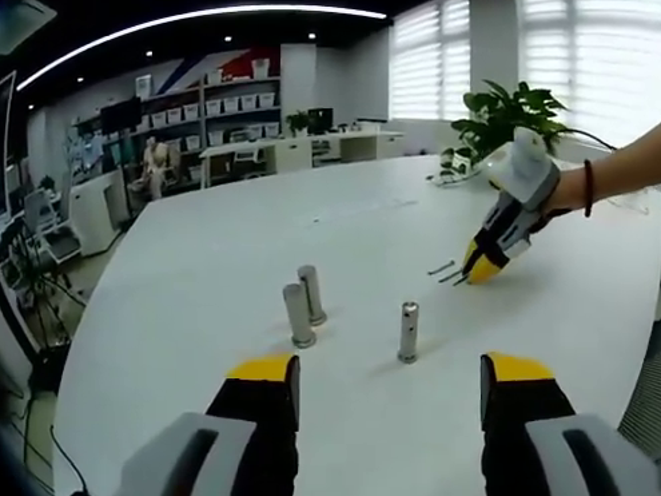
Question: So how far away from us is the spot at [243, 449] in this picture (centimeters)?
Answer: 5.2cm

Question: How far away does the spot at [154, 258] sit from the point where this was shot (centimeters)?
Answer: 48.3cm

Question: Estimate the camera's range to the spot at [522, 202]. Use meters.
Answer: 0.243m

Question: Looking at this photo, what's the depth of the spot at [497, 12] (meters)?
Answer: 1.714m

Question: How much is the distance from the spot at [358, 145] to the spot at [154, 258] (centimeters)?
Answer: 348.2cm

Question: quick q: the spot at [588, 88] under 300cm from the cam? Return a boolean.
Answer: true

